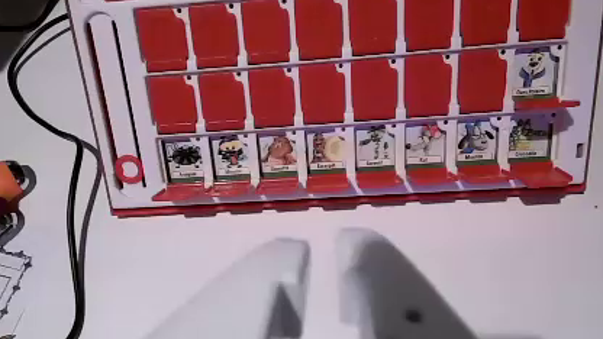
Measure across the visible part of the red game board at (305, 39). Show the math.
Physical size: about 30.2 cm
Edge pixels: (77, 39), (600, 39)
Size in the image = 600 - 77 = 523 px
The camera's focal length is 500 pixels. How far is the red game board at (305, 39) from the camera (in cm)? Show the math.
Depth = focal length * physical size / size in the image = 500 * 30.2 / 523 = 28.9 cm
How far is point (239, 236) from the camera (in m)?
0.333
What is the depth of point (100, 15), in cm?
29.5
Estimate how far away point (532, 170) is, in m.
0.310
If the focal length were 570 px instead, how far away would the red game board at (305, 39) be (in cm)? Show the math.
Depth = focal length * physical size / size in the image = 570 * 30.2 / 523 = 32.9 cm
